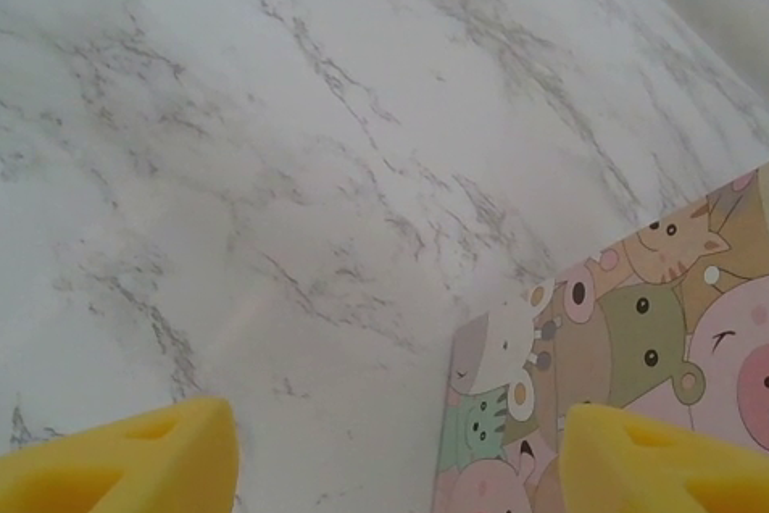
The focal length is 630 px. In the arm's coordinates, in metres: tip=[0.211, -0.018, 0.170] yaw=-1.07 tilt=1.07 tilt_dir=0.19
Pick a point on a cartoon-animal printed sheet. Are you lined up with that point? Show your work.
Cartoon-animal printed sheet: pixel (748, 320)
Where the gripper would land if it went straight down: (176, 502)
Offset right in the picture ~ 0.099 m
Offset up in the picture ~ 0.038 m
Picture right, in the arm's axes = (cos(yaw), sin(yaw)) = (cos(-1.07), sin(-1.07)) = (0.480, -0.877)
Picture up, in the arm's axes = (-sin(yaw), cos(yaw)) = (0.877, 0.480)
Move = offset right * picture right + offset up * picture up = 0.099 * (0.480, -0.877) + 0.038 * (0.877, 0.480) = (0.081, -0.069) m
New position = tip + move = (0.211, -0.018) + (0.081, -0.069) = (0.292, -0.087) m
Distance to move = sqrt(0.081**2 + (-0.069)**2) = 0.106 m
Lined up (within 0.02 m)? 0.106 >= 0.02, so no
